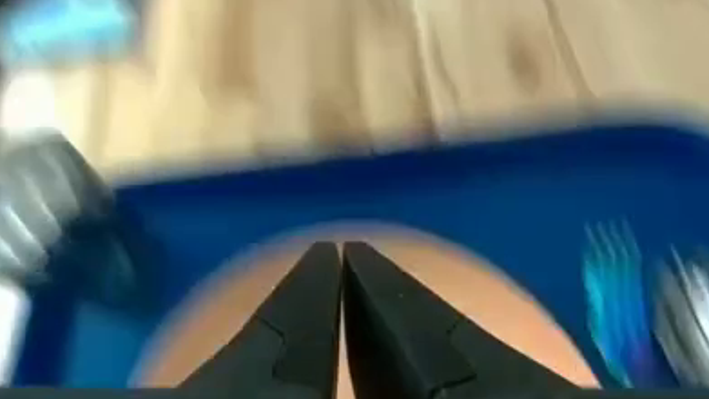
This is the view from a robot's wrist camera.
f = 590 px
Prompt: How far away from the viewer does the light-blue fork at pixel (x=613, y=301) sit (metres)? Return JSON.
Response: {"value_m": 0.33}

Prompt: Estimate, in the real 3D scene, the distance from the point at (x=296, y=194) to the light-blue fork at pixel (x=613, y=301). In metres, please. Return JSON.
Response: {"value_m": 0.20}

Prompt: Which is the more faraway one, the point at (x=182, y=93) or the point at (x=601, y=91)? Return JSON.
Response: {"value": "point at (x=182, y=93)"}

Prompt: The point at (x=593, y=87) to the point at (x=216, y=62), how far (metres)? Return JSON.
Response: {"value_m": 0.28}

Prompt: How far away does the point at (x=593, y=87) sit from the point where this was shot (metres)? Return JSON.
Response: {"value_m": 0.39}

